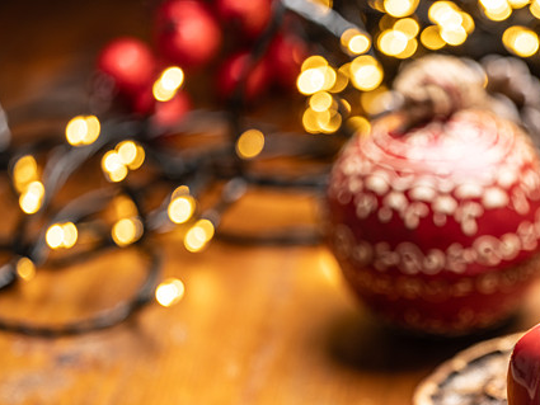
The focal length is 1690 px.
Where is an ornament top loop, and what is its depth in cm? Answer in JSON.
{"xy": [438, 89], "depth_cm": 57.3}
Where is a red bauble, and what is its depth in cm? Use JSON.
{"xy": [441, 221], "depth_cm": 56.2}
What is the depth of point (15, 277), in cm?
63.8
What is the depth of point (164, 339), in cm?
60.6
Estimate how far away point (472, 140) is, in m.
0.576
